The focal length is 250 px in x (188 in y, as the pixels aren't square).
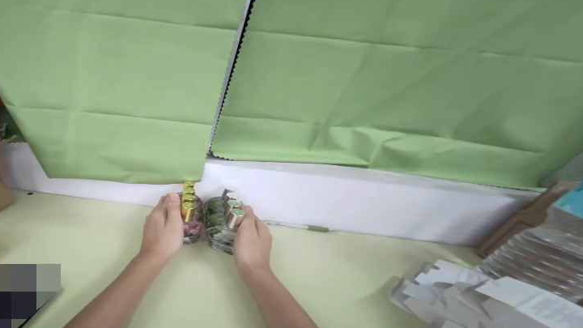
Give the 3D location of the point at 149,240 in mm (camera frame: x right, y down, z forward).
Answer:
(-182, 145, 314)

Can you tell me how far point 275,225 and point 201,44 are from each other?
17.60 inches

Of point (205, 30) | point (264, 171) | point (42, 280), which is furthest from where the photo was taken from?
point (264, 171)

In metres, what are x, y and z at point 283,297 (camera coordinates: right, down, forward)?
(-0.010, 0.198, 0.317)

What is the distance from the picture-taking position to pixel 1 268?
200 mm

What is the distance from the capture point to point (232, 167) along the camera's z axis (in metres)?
0.466

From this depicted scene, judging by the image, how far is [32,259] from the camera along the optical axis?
0.234 m

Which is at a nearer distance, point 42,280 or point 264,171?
point 42,280

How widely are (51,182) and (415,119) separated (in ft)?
2.383

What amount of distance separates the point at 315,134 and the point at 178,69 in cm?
32.9

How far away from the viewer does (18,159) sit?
319mm

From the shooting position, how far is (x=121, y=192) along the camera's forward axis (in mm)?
407

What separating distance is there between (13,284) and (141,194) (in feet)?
0.834

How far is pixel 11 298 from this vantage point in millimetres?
208

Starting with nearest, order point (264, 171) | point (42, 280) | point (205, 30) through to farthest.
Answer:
point (42, 280) < point (205, 30) < point (264, 171)

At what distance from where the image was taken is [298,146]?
59.7 cm

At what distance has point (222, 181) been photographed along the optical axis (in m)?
0.467

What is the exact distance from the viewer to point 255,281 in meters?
0.337

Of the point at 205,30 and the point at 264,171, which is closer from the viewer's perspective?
the point at 205,30

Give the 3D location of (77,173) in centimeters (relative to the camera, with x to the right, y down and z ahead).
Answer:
(-36.0, 2.5, 35.2)

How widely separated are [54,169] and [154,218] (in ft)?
0.753

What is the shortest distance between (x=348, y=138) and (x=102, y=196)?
52.2 centimetres
